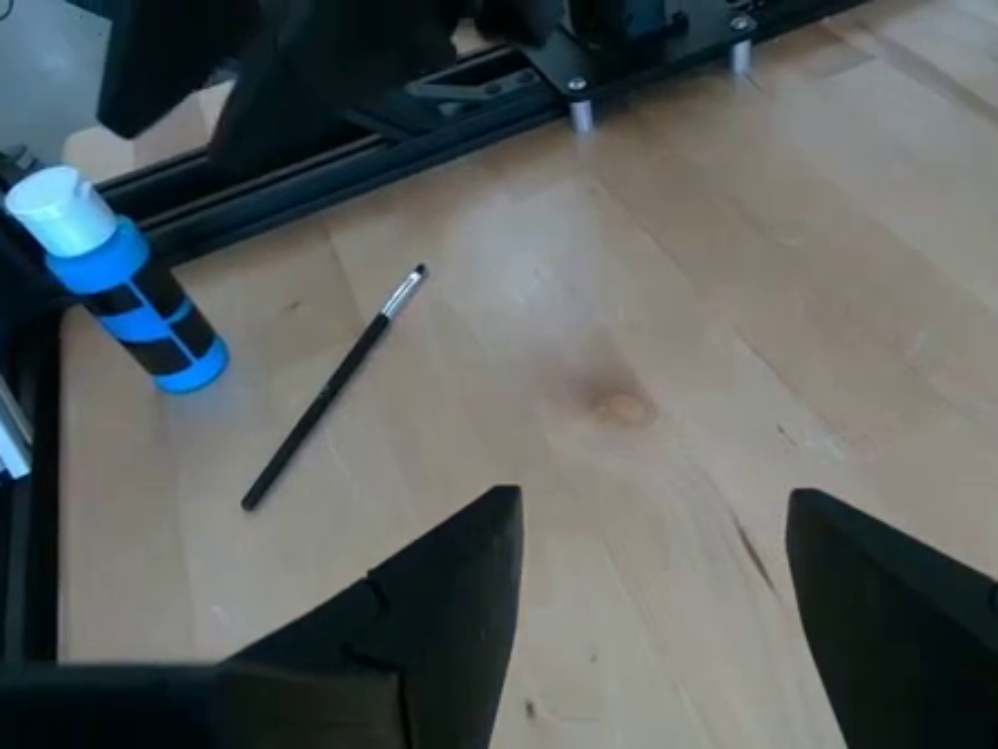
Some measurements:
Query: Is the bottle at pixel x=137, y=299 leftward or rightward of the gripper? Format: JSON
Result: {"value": "left"}
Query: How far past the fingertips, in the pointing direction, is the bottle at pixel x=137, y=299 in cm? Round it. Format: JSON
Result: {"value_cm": 18}
